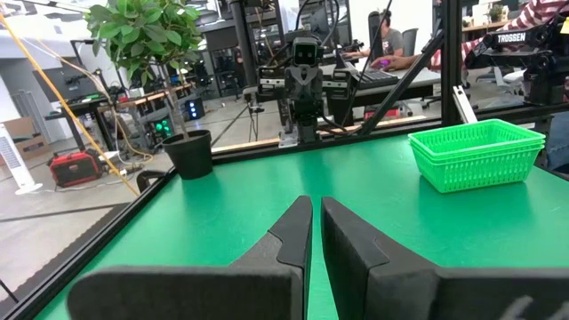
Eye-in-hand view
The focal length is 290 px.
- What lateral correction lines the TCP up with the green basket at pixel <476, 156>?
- The horizontal offset in the image from the tool tip to the green basket at pixel <476, 156> is 0.266 meters right.
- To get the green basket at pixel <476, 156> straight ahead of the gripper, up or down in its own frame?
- In the gripper frame, the vertical direction toward the green basket at pixel <476, 156> is down.
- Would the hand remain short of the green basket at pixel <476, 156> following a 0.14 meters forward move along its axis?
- yes
